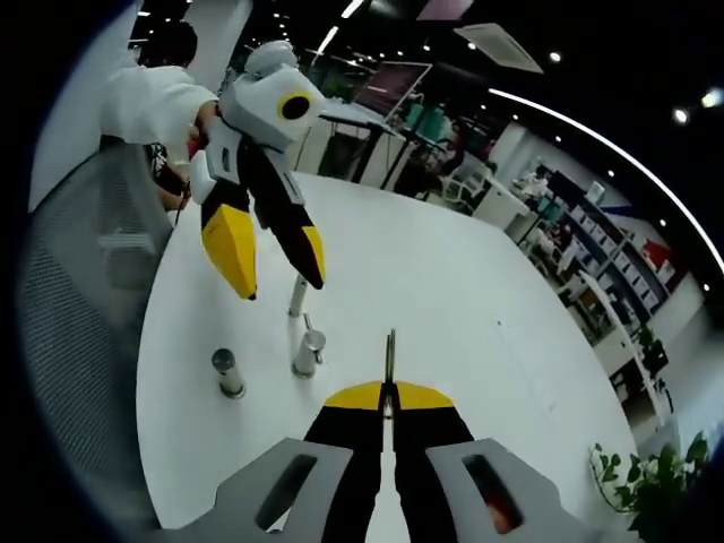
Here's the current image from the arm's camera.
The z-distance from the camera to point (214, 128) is 0.110 m.
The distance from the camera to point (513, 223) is 3.346 m.
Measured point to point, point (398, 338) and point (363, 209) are 0.334 m apart.
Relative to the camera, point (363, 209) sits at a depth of 0.540 m.
